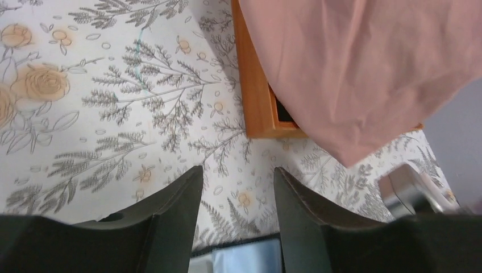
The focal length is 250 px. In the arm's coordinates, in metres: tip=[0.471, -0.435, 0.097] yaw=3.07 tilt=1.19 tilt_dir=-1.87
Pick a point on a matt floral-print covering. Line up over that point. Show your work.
Matt floral-print covering: at (121, 110)
Going straight down, the gripper lands at: (194, 180)
Gap right in the picture: about -0.067 m
Gap up in the picture: about 0.053 m
Picture right, in the arm's axes = (cos(yaw), sin(yaw)) = (cos(3.07), sin(3.07)) = (-0.997, 0.072)
Picture up, in the arm's axes = (-sin(yaw), cos(yaw)) = (-0.072, -0.997)
Move = gap right * picture right + gap up * picture up = -0.067 * (-0.997, 0.072) + 0.053 * (-0.072, -0.997) = (0.063, -0.058) m
Target = tip + move = (0.471, -0.435) + (0.063, -0.058) = (0.534, -0.493) m
Length of the move = sqrt(0.063^2 + (-0.058)^2) = 0.086 m
Lined up already (within 0.02 m)? 0.086 >= 0.02, so no
